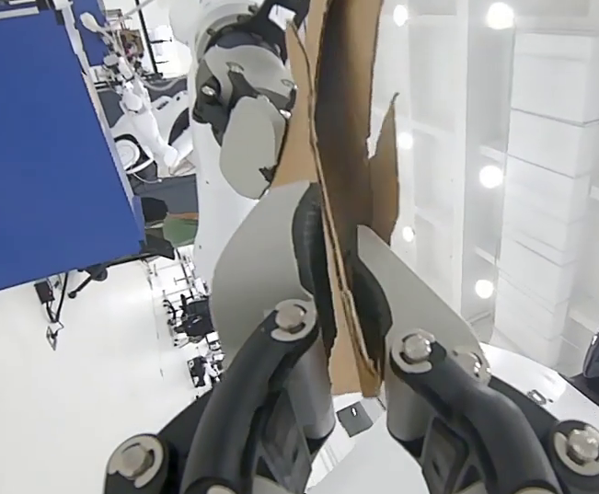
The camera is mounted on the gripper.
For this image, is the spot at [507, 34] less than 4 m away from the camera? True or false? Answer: False
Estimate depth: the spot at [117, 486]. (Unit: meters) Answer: The camera is 0.07 m from the spot at [117, 486].
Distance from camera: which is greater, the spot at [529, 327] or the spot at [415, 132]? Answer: The spot at [415, 132] sits farther back.
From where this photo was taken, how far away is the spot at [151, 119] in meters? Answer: 2.30 m, roughly.
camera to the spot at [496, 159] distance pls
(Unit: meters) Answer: About 5.67 m from the camera.
